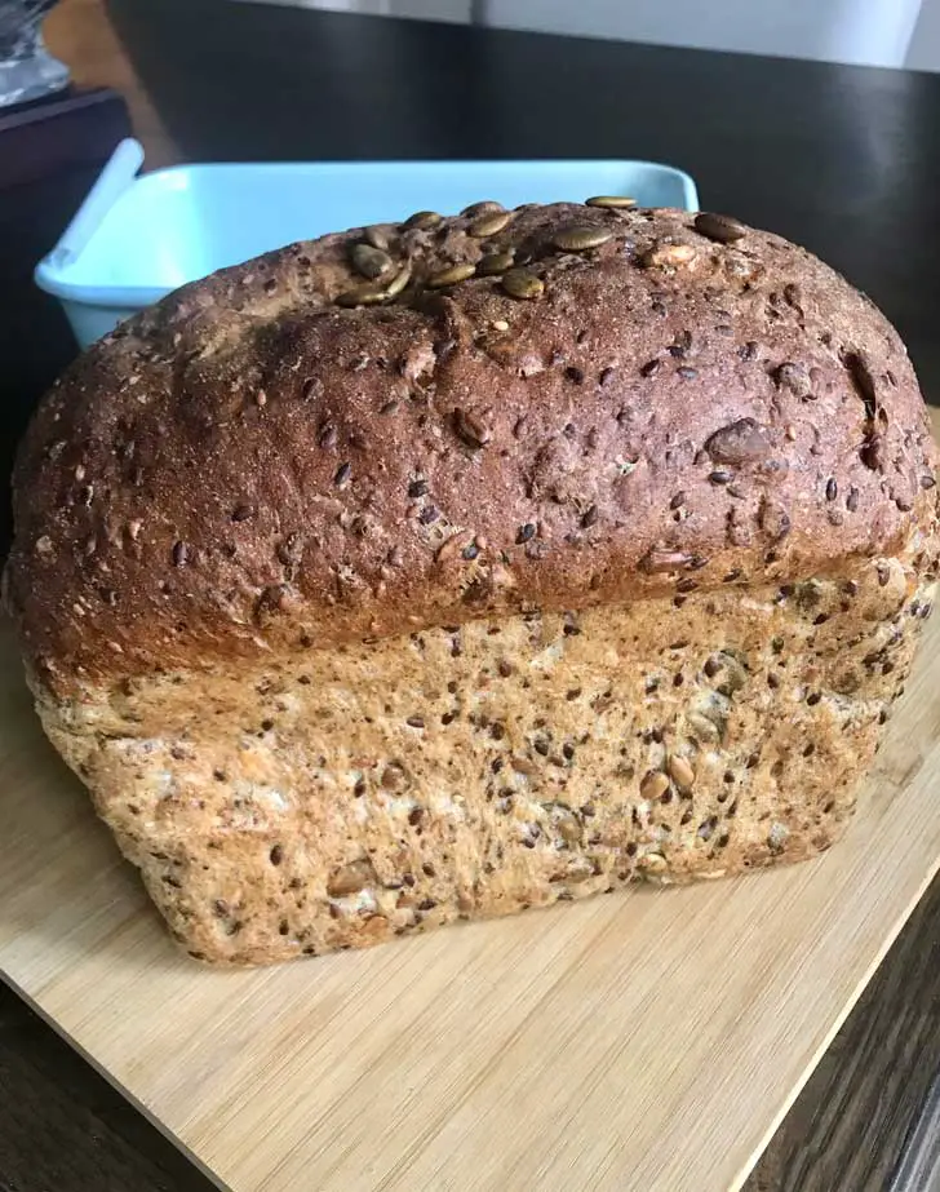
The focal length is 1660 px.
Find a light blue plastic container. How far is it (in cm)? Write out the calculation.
Position in the image: (288, 208)
Edges: (40, 265), (681, 172)
Apparent size = sqrt((681 - 40)^2 + (265 - 172)^2) = 648 px
True size: about 22.0 cm
Distance = focal length * true size / apparent size = 1660 * 22.0 / 648 = 56.4 cm
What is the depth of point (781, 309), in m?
0.401
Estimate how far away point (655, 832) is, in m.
0.438
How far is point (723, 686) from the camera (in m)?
0.422
